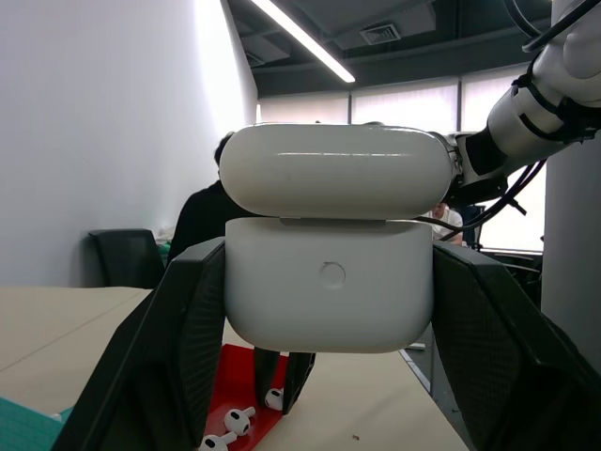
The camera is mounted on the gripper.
Can you estimate how far the spot at (427, 136) is from the case at pixel (330, 281)?
[A] 3.8 centimetres
[B] 1.9 centimetres
[C] 1.0 centimetres
[D] 0.5 centimetres
A

Need the farther of the spot at (343, 295) and the spot at (414, 418) from the camera.
[A] the spot at (343, 295)
[B] the spot at (414, 418)
B

At what distance from the camera does the case at pixel (330, 281) appear?
[A] 8.2 centimetres
[B] 3.8 centimetres
[C] 12.1 centimetres
[D] 5.6 centimetres
A

the depth at the spot at (385, 419)?
[A] 31.6 centimetres
[B] 19.0 centimetres
A

Tell me the distance from the viewpoint to the spot at (427, 136).
[A] 1.9 centimetres
[B] 4.0 centimetres
[C] 1.0 centimetres
[D] 8.1 centimetres
D

is the camera less than 3 centimetres away from the spot at (287, 314)
[A] No
[B] Yes
A

Depth of the spot at (423, 308) from the viewer?
[A] 2.2 centimetres
[B] 1.1 centimetres
[C] 8.4 centimetres
[D] 4.3 centimetres
C

